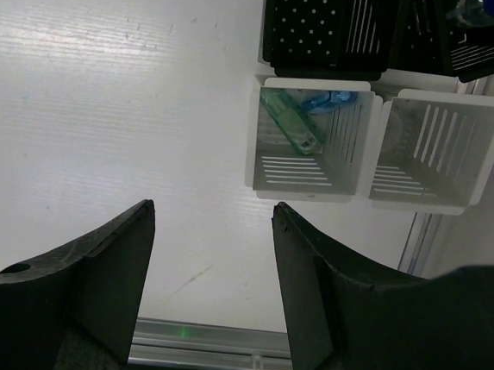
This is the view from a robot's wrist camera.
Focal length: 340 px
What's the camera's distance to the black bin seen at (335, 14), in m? 0.299 m
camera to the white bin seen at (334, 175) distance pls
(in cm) 28.0 cm
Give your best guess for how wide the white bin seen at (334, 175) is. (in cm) 8.7 cm
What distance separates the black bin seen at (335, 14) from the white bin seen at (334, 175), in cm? 14.5 cm
